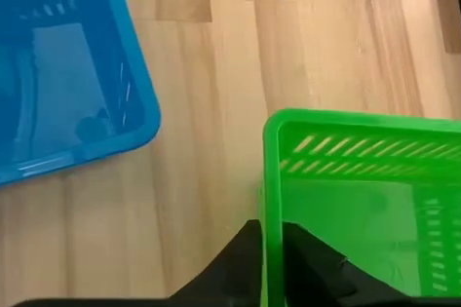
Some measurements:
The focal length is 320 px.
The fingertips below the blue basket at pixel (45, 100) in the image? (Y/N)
Y.
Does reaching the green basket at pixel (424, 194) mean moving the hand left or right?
right
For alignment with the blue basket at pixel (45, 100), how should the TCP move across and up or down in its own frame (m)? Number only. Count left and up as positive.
[0.096, 0.039]
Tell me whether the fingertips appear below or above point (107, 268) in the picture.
Above.
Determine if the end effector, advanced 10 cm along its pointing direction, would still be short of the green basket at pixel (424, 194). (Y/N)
N.
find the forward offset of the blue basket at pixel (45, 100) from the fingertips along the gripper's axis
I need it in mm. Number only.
42
